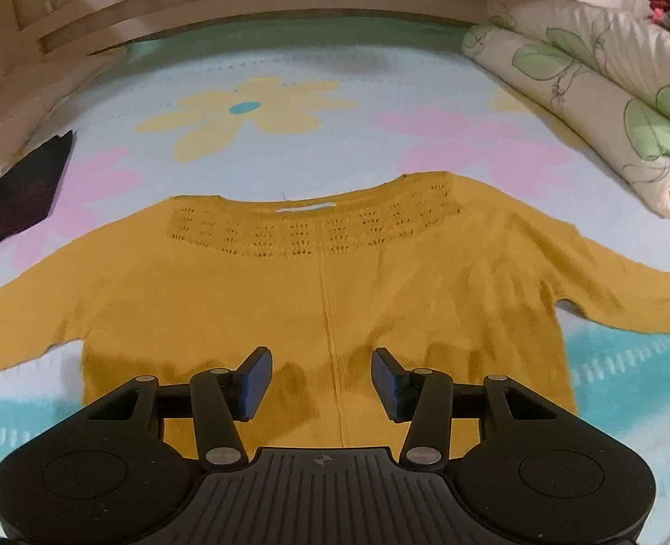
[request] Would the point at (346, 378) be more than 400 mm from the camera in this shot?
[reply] No
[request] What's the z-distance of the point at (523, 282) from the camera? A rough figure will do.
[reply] 24 cm
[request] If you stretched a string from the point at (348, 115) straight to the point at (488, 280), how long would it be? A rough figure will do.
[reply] 29 cm
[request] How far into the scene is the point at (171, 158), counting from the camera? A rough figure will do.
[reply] 36 cm
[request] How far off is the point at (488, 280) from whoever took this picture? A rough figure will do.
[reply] 24 cm
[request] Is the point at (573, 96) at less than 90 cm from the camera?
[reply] Yes
